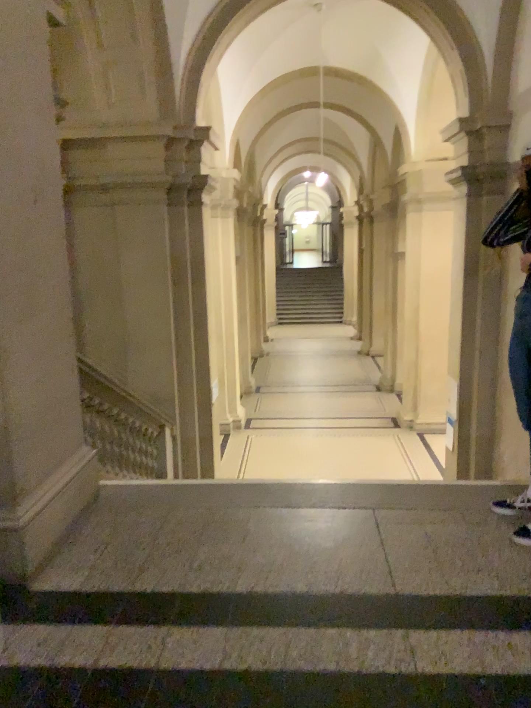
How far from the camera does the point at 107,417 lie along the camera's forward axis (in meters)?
4.63

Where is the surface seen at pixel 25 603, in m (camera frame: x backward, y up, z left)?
(-2.07, -0.91, 0.85)

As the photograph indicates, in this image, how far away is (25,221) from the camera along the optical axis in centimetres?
233

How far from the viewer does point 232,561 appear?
239 centimetres

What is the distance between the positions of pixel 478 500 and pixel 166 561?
152 cm

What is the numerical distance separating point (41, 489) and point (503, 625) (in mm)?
1833

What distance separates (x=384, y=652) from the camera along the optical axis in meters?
1.84

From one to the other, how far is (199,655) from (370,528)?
1.06 m

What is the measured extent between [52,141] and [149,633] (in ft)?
6.92

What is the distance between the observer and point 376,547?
8.13 ft

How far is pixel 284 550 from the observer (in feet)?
8.11

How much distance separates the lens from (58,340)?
8.75ft

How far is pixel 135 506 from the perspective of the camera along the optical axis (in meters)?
2.89

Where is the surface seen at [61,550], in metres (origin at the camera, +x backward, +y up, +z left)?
(-2.48, -0.87, 0.86)

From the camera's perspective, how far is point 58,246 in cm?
267

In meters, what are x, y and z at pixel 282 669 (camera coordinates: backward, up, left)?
(-1.80, -1.00, -0.05)

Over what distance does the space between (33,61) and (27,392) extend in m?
1.38

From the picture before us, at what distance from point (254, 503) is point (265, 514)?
0.39ft
